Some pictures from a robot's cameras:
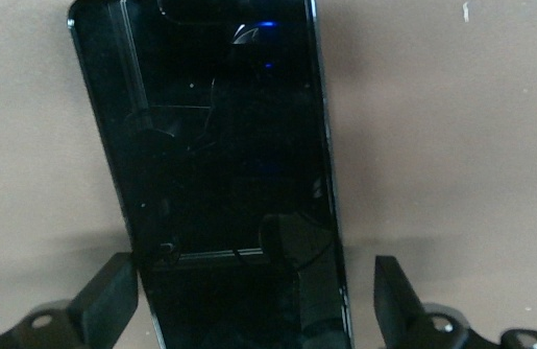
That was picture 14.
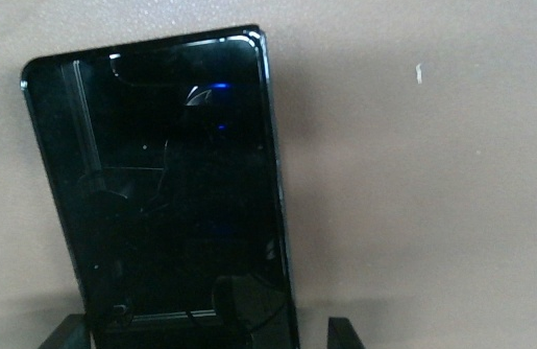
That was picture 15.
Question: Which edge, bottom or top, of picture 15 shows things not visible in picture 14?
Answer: top

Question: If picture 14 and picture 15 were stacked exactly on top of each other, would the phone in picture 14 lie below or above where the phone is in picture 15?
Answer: above

